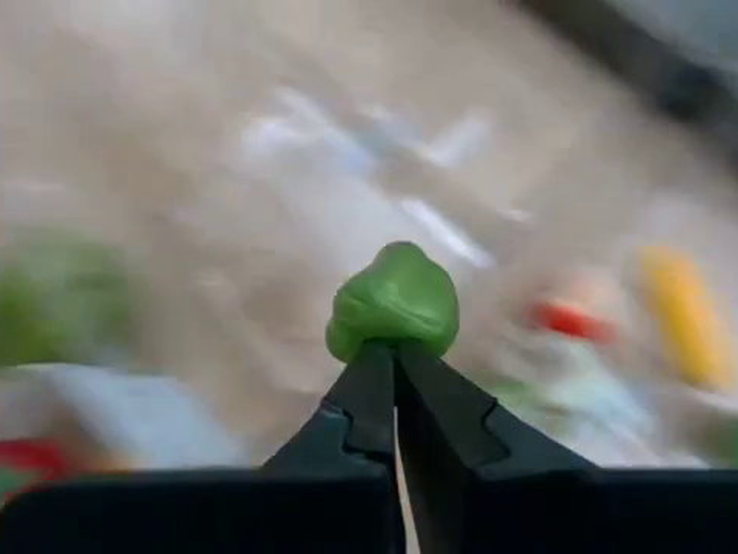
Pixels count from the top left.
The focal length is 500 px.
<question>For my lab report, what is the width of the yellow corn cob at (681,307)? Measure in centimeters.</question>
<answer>3 cm.</answer>
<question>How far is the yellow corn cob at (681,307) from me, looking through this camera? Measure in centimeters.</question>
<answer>23 cm.</answer>
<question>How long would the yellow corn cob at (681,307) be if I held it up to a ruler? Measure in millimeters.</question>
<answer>68 mm.</answer>
